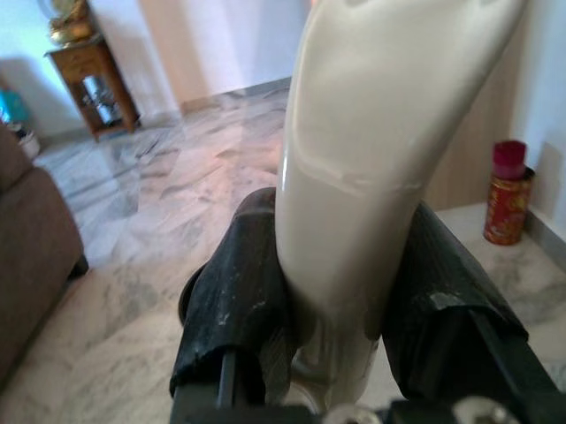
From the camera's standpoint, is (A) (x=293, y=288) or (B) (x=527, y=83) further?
(B) (x=527, y=83)

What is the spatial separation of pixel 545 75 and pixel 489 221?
408 millimetres

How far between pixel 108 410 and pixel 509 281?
1.105 m

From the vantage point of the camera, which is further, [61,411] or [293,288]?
[61,411]

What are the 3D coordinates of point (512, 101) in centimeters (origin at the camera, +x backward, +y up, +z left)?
(-101.8, 30.1, -65.4)

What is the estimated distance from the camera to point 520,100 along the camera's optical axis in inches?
39.47

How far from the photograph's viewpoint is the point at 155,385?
3.071ft

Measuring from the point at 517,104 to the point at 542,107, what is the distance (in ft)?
0.298

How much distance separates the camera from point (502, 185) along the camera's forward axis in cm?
96.6

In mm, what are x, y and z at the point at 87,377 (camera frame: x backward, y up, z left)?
(-997, -478, 544)

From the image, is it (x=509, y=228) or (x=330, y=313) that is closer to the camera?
(x=330, y=313)

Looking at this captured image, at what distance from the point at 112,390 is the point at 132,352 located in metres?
0.112

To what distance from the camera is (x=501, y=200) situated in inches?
38.94

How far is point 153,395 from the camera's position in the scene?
3.001ft

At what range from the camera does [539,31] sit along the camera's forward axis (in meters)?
0.899

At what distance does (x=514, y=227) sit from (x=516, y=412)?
1.120m

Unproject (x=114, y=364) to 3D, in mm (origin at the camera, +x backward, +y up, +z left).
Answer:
(-1015, -449, 478)

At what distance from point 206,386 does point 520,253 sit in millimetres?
1183

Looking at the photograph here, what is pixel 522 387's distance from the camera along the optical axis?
3.27 inches

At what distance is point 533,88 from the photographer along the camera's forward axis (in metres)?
0.951

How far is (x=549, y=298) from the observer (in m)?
0.906
